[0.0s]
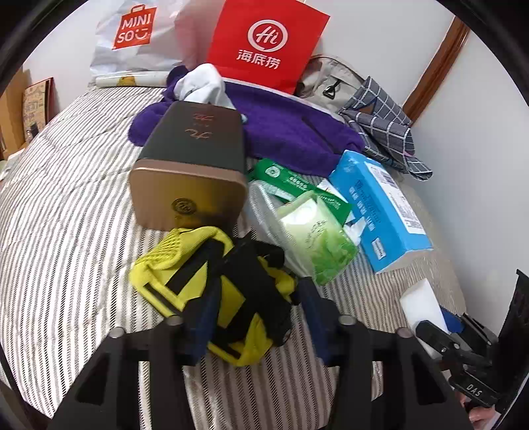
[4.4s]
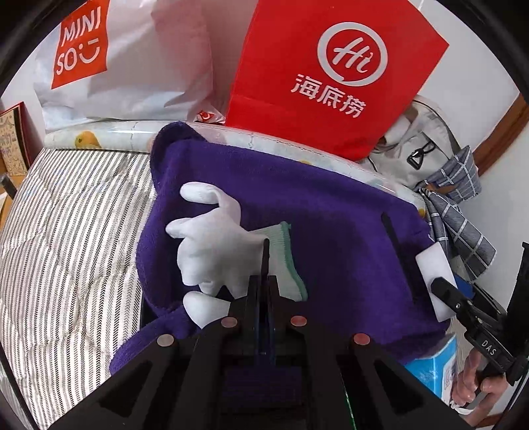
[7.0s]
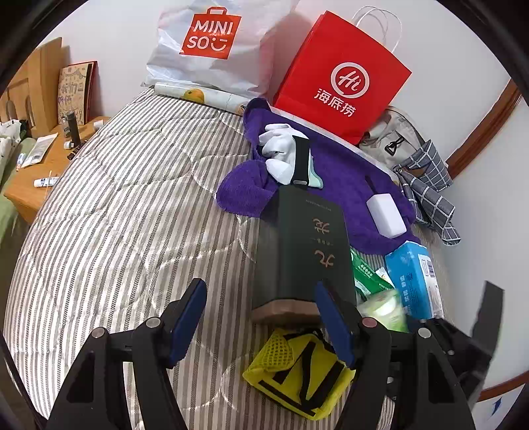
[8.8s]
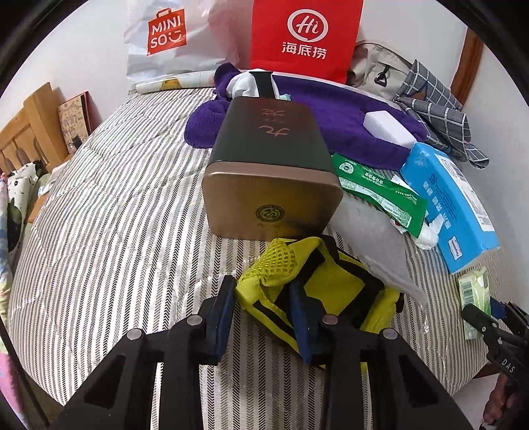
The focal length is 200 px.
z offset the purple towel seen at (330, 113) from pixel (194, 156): 8.8 cm
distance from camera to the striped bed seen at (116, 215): 15.4 cm
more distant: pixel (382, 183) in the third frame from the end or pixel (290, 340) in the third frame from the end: Pixel (382, 183) in the third frame from the end
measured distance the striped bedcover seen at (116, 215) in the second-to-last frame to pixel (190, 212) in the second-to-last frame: 8.3 cm
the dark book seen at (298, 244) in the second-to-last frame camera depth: 15.8 cm
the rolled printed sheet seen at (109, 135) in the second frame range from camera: 15.4 cm
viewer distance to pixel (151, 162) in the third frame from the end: 15.2 cm
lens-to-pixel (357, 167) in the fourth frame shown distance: 20.5 cm
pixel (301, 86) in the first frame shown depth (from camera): 43.3 cm
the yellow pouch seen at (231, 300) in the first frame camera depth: 10.6 cm
